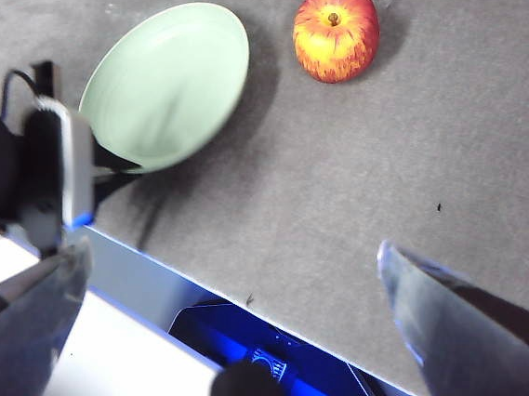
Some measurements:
Operator: Measuring the gap starting at the apple and ending at the gripper, which direction would the ruler point, from the camera's view, left or right? Format: JSON
Robot: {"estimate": "left"}
Operator: To move the green plate at [167, 80] toward the middle of the image, do I slide it right or left? Format: JSON
Robot: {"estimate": "right"}
Operator: Coming at the apple from the side nearest the gripper: is that from the right or left in the image? Format: JSON
Robot: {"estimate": "left"}
